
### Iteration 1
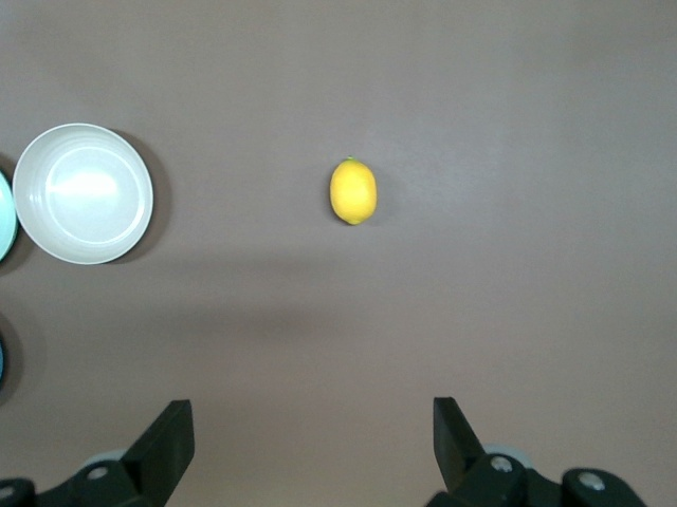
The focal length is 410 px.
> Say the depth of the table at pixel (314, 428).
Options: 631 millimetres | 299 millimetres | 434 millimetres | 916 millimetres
631 millimetres
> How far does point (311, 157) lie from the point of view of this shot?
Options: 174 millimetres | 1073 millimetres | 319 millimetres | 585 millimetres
585 millimetres
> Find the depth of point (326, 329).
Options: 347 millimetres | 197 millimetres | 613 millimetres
613 millimetres

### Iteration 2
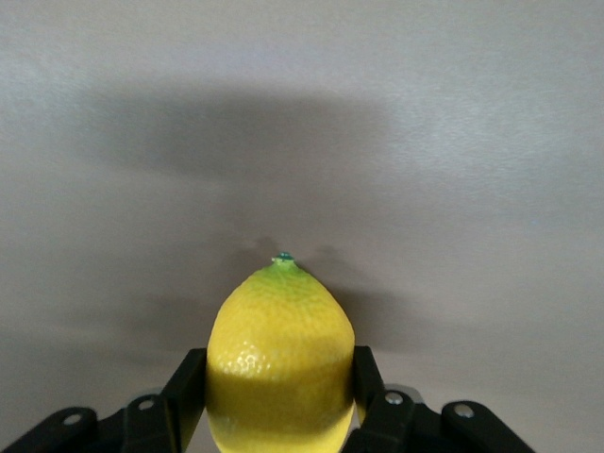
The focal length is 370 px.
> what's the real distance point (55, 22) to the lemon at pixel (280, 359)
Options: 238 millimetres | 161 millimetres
161 millimetres
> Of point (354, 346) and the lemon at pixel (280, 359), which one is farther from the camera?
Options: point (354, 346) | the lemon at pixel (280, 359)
point (354, 346)
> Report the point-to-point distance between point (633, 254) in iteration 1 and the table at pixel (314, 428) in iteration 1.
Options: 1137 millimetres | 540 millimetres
540 millimetres

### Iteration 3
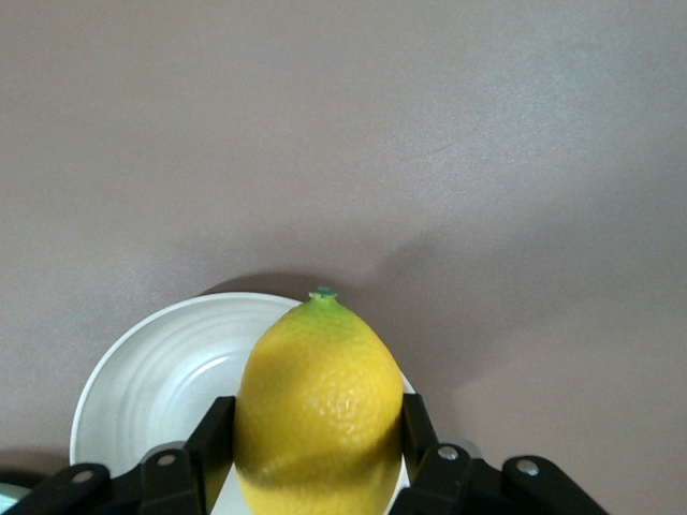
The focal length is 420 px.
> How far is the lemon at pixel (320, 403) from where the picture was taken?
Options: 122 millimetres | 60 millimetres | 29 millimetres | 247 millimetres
122 millimetres
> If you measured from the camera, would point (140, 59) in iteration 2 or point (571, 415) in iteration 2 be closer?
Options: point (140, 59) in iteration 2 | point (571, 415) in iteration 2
point (140, 59) in iteration 2

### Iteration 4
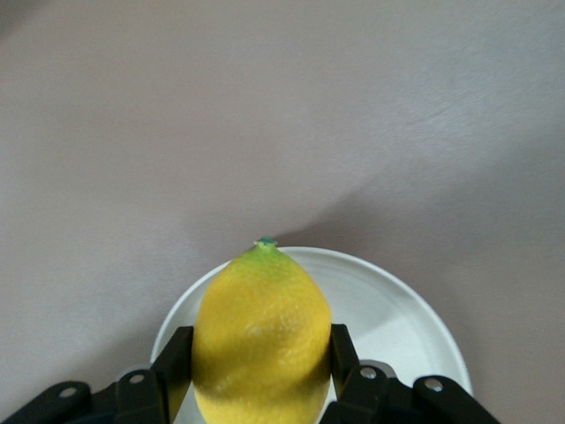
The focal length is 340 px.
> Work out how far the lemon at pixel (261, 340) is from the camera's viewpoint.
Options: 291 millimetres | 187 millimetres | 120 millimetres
120 millimetres
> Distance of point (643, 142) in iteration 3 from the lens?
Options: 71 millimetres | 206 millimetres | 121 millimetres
206 millimetres
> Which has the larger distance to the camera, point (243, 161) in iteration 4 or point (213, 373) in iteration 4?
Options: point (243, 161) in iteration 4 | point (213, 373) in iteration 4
point (243, 161) in iteration 4
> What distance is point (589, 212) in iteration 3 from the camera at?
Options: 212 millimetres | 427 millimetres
212 millimetres
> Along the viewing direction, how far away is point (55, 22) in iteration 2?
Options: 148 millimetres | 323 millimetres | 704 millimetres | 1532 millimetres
148 millimetres
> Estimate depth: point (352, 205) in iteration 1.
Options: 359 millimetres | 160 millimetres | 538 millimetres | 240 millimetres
538 millimetres
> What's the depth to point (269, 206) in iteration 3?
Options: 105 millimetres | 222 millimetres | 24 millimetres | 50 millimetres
222 millimetres
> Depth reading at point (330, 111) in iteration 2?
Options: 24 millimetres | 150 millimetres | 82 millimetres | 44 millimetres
150 millimetres
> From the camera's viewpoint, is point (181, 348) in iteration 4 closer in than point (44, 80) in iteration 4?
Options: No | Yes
Yes
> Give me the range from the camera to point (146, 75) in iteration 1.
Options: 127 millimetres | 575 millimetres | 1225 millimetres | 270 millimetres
575 millimetres
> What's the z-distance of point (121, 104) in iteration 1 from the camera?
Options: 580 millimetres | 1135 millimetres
580 millimetres
